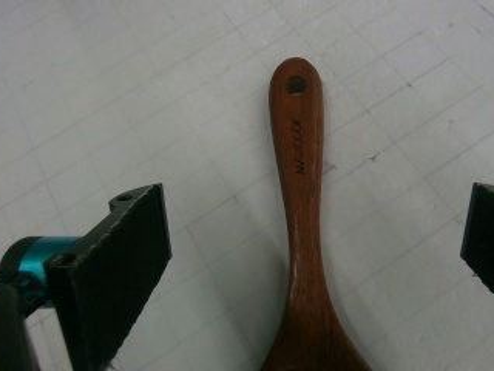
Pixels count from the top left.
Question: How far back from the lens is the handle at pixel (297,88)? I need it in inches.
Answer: Approx. 5.8 inches.

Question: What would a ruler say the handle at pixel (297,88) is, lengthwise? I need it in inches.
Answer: Approx. 3.7 inches.

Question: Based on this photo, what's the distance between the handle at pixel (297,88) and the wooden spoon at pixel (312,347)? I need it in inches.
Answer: Approx. 4.1 inches.

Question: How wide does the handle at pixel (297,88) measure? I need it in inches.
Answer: Approx. 0.7 inches.

